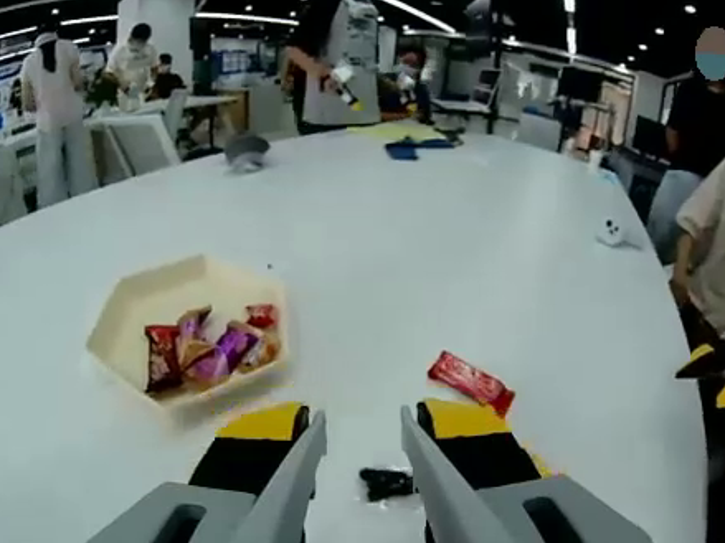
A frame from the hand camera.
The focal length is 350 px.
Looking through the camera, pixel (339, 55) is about 1227 mm away.
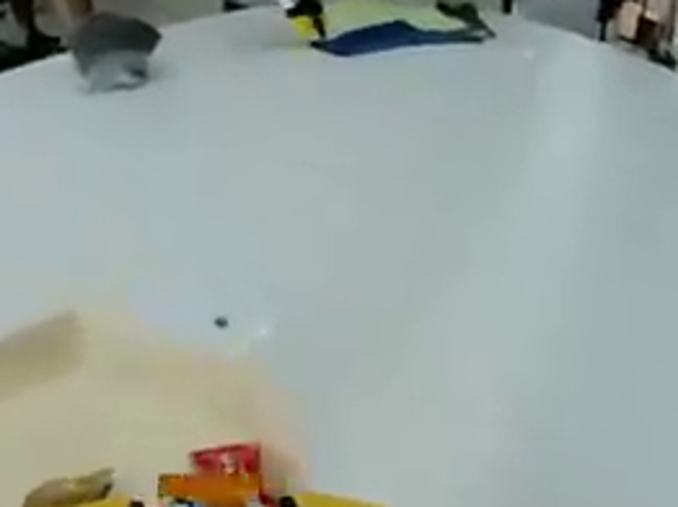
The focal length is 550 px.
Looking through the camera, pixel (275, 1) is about 1200 mm away.
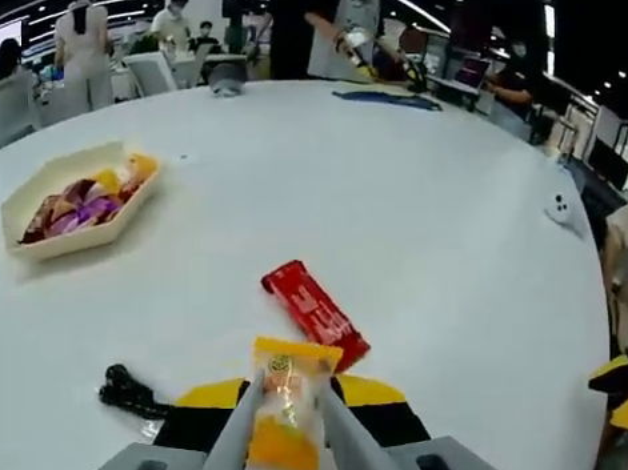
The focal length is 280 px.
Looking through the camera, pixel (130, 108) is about 577 mm away.
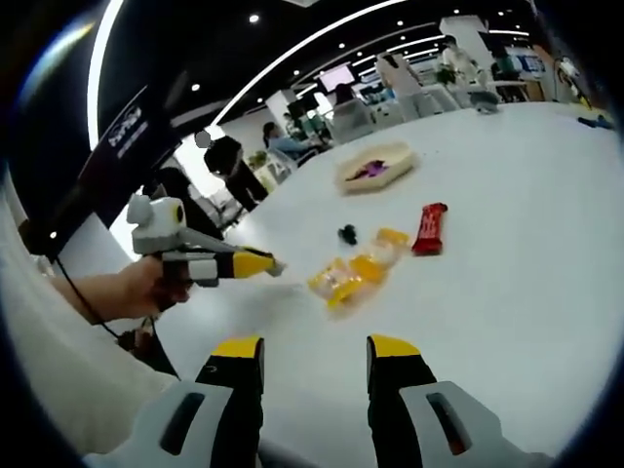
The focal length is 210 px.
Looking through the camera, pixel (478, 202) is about 209 mm away.
